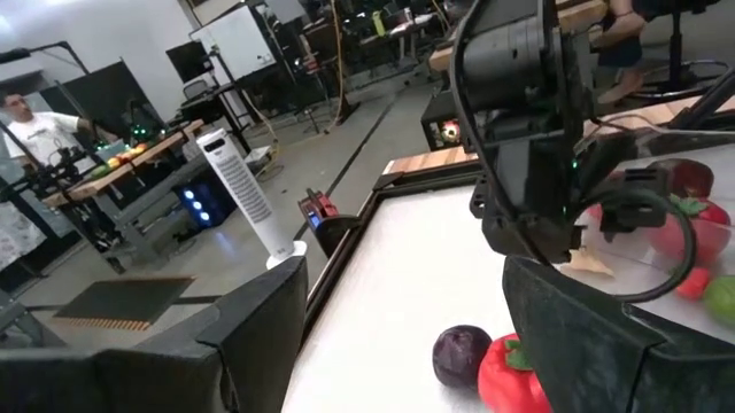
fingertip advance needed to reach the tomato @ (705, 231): 8.6 inches
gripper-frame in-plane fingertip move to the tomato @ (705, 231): right by 11.8 inches, then down by 3.1 inches
